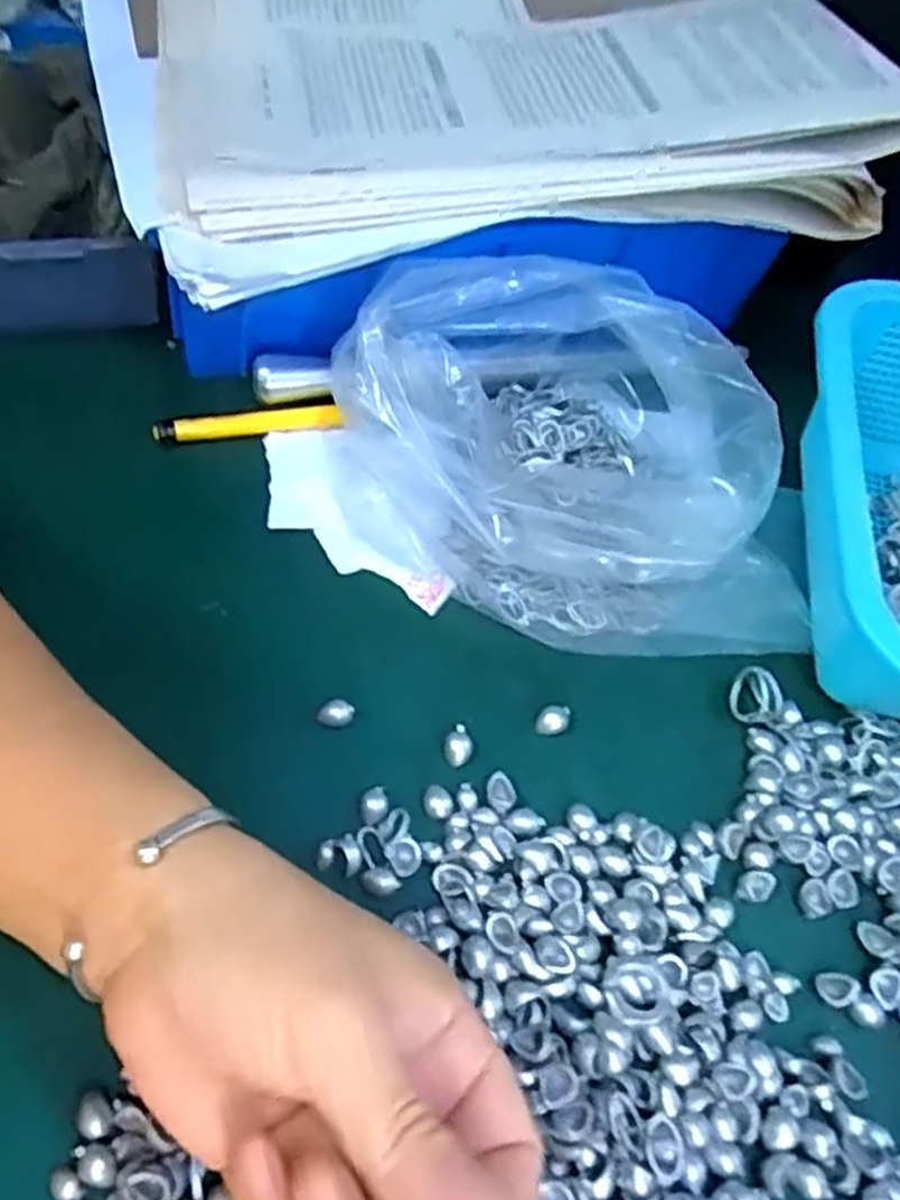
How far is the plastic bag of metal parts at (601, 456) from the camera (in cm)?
33.9
